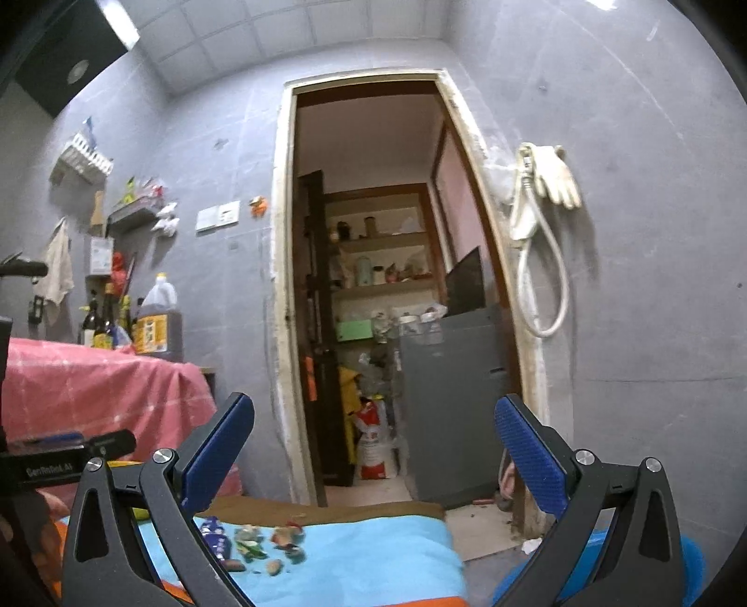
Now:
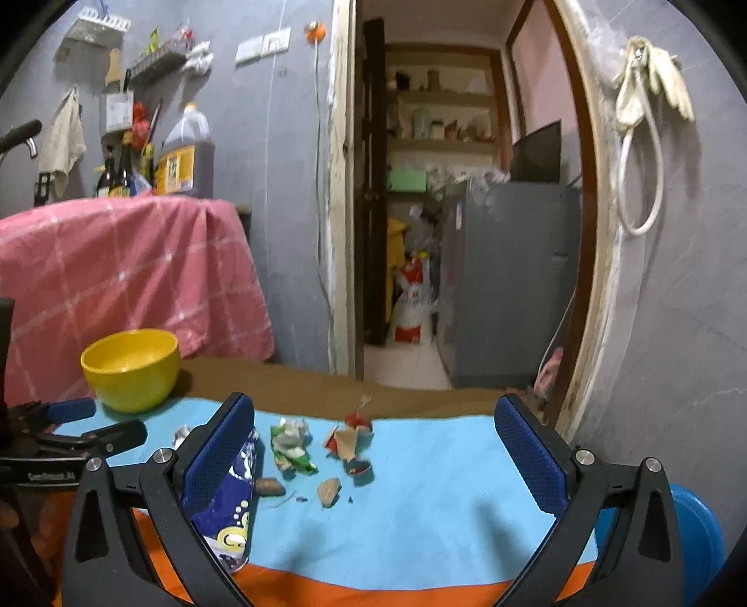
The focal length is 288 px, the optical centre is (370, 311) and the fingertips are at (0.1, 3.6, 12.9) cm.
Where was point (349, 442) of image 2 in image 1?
[285, 536]
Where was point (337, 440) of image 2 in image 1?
[278, 535]
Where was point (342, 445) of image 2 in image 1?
[281, 538]
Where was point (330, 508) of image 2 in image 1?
[275, 576]
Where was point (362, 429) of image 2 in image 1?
[294, 529]
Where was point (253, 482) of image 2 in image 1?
[224, 560]
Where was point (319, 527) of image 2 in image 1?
[268, 587]
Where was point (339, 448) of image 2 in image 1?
[279, 541]
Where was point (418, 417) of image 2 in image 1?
[335, 522]
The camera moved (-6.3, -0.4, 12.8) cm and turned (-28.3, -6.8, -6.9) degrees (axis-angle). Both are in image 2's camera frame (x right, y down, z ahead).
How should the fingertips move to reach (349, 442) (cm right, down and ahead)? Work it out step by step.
Same point in image 1: (285, 536)
Lens distortion: too large to triangulate
Estimated depth ≈ 19.9 cm
Right of the camera ≈ -1.6 cm
Down from the camera ≈ 9.9 cm
Offset = (right, down, depth) − fingertips = (-1.6, 9.9, 19.9) − (0.1, 3.6, 12.9) = (-1.7, 6.3, 7.0) cm
Is that point where the fingertips would close? no
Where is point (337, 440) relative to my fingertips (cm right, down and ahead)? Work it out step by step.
Same point in image 1: (278, 535)
Lens distortion: too large to triangulate
Estimated depth ≈ 19.9 cm
Right of the camera ≈ -2.4 cm
Down from the camera ≈ 9.7 cm
Offset = (right, down, depth) − fingertips = (-2.4, 9.7, 19.9) − (0.1, 3.6, 12.9) = (-2.5, 6.1, 7.0) cm
Is that point where the fingertips would close? no
